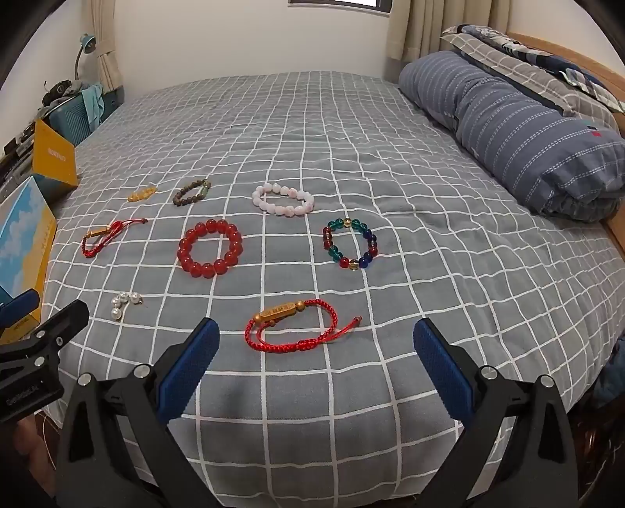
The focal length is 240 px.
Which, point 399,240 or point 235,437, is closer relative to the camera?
point 235,437

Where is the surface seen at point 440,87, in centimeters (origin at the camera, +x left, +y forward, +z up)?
(-37.3, 54.4, 51.7)

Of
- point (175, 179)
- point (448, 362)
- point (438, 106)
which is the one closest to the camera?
point (448, 362)

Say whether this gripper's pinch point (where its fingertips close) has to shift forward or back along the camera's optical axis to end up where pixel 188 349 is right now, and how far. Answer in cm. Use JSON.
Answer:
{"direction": "back", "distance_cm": 4.9}

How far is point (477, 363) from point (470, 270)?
117 millimetres

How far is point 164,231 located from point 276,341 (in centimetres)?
19.4

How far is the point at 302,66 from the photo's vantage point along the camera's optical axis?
0.889 metres

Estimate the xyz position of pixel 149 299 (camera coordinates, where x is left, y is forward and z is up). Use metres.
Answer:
(0.167, 0.191, -0.044)

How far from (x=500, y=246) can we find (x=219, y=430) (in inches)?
14.64

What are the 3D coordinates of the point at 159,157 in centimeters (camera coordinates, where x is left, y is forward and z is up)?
(34.4, 40.6, 20.9)

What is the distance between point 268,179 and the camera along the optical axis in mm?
330

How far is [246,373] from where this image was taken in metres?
0.156

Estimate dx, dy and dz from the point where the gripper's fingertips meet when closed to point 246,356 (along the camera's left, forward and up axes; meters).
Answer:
(0.056, 0.037, -0.041)

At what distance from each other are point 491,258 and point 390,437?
0.806 ft

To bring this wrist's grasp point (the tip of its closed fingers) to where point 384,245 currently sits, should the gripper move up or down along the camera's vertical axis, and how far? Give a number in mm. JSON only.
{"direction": "up", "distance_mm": 47}

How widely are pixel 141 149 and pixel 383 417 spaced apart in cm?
71.5

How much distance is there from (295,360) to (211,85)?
116.2cm

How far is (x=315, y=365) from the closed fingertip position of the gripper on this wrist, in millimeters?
60

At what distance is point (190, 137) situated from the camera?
0.488 m

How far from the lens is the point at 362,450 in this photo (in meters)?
0.124

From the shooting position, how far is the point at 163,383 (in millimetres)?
60

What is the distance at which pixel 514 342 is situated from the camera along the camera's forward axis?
0.591 feet

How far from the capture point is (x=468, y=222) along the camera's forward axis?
0.293m

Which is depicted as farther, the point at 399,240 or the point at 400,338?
the point at 399,240

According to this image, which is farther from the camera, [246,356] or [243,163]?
[243,163]

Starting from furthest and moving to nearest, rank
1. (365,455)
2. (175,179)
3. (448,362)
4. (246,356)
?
(175,179)
(246,356)
(365,455)
(448,362)

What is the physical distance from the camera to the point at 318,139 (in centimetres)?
47.4
